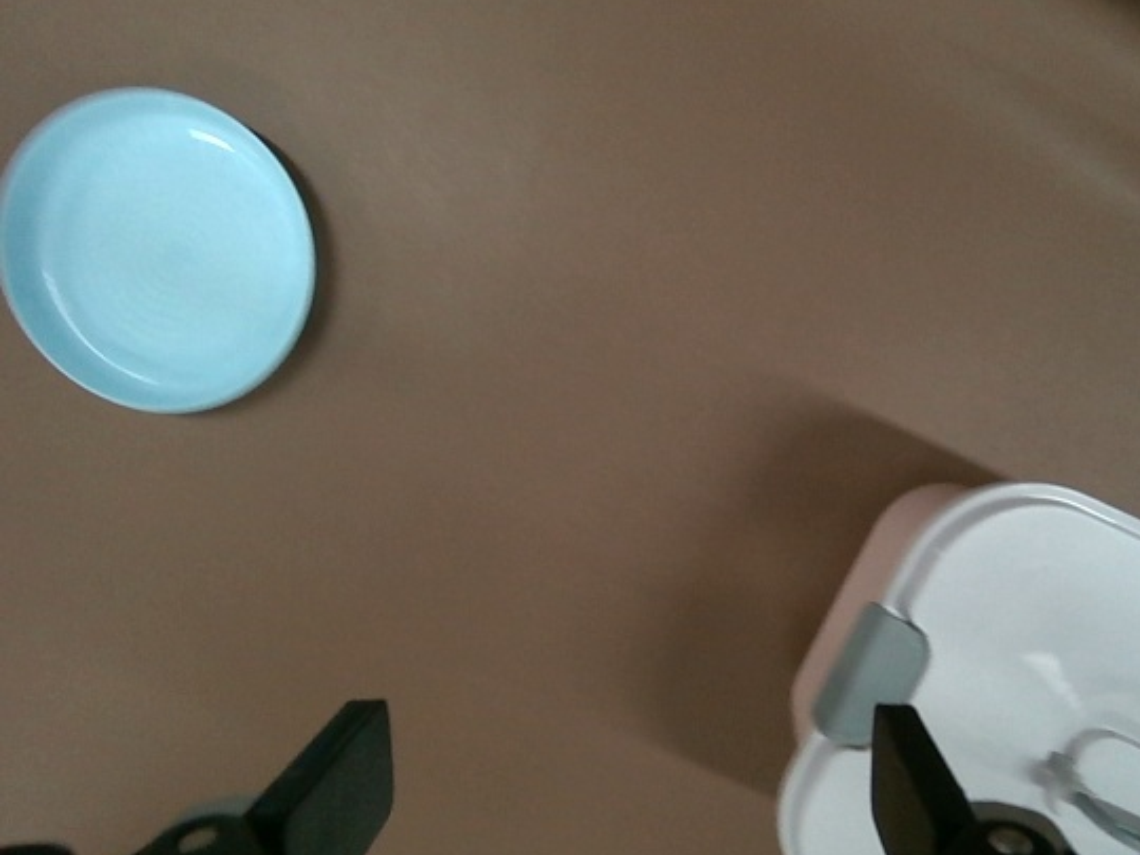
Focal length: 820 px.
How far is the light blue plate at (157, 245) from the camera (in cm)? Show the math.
True span ≈ 18.7 cm
Edges: (157, 91), (157, 410)
Span in pixels = 410 - 91 = 319 px
Depth = focal length × true span / span in pixels = 820 × 18.7 / 319 = 48.1 cm
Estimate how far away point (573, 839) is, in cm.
55.0
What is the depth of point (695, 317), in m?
0.505
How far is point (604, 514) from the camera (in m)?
0.521
